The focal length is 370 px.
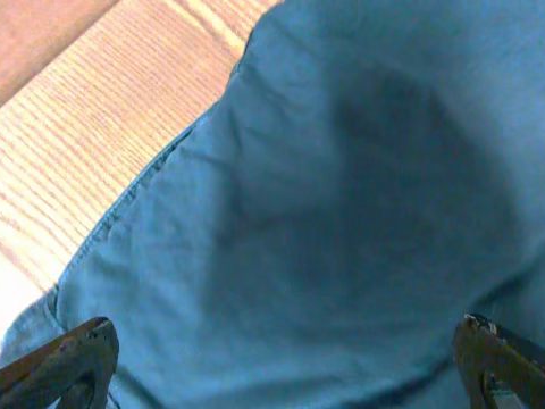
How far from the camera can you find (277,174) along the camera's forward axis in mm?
219

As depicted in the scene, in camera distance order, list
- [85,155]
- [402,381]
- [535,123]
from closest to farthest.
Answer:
[402,381] < [535,123] < [85,155]

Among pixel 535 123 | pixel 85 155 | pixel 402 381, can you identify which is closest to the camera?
pixel 402 381

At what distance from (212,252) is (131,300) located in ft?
0.174

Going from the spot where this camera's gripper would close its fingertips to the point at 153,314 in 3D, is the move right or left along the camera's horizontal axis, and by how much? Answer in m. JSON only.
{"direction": "left", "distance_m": 0.069}

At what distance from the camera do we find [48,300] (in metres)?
0.220

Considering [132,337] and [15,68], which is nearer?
[132,337]

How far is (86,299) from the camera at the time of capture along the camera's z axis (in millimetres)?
214

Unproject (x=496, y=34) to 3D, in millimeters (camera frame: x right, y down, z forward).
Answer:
(136, -103, 216)

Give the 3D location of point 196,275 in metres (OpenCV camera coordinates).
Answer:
(-0.042, 0.040, 0.210)

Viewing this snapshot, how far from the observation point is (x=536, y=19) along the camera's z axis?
214mm

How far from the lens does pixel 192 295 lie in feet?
0.680

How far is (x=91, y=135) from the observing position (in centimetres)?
24.4

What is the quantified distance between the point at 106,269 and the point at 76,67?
142 mm

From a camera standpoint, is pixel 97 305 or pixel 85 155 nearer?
pixel 97 305

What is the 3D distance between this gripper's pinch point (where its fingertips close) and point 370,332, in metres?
0.115

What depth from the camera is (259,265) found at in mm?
208

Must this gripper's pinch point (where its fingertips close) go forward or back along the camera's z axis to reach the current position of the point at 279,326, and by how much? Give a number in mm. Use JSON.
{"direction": "forward", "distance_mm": 104}

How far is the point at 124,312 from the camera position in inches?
8.23

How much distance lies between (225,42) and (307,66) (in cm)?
6.3

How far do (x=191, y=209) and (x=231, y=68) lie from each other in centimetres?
10.3

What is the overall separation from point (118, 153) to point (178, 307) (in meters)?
0.107

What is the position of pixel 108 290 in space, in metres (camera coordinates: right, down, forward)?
(-0.093, 0.049, 0.213)

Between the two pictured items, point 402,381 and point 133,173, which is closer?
point 402,381

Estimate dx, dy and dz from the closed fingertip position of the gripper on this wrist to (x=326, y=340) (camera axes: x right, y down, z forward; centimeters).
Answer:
(2.6, 3.8, 9.9)

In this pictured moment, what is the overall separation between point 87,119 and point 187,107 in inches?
2.60

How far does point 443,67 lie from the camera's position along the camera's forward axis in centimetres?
22.1
